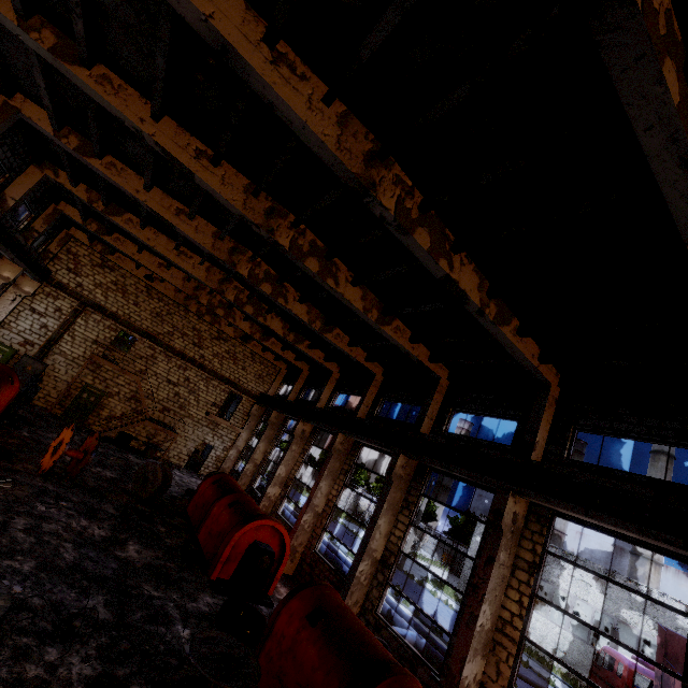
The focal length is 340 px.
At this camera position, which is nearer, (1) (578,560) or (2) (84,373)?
(2) (84,373)

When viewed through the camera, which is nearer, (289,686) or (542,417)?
(289,686)

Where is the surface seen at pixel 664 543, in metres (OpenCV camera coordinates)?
(6.32, 3.93, 6.77)

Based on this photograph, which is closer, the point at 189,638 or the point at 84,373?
the point at 189,638

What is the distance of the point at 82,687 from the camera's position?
227 inches

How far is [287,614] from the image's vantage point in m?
8.16

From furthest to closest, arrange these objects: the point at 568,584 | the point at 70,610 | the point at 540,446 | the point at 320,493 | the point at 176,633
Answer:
1. the point at 568,584
2. the point at 320,493
3. the point at 540,446
4. the point at 176,633
5. the point at 70,610

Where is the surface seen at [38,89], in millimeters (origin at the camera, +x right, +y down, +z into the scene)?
(-9419, -7829, 10594)

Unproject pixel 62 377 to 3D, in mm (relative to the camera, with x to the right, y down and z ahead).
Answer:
(-18080, 2178, 22125)

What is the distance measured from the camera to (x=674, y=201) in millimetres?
4828

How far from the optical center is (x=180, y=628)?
8.30 metres

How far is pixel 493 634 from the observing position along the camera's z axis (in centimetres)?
880

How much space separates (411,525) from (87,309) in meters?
23.9

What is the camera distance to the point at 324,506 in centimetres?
1641

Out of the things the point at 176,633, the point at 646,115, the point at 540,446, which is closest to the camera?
the point at 646,115

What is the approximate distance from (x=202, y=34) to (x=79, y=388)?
2382 centimetres

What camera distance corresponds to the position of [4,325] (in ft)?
68.1

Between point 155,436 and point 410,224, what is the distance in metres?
24.5

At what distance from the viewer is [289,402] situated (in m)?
23.5

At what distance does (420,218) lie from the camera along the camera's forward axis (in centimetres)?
802

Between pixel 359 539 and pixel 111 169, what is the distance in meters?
38.9

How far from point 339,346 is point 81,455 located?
451 inches

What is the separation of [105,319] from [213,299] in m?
7.74
